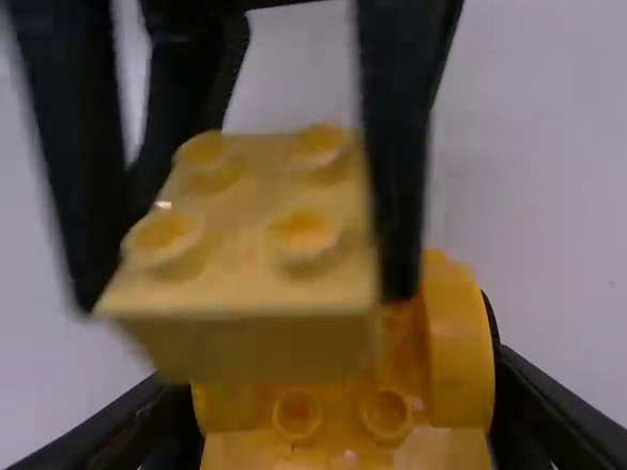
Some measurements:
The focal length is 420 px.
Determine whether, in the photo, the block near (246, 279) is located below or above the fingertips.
above
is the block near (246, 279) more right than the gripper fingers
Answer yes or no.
no
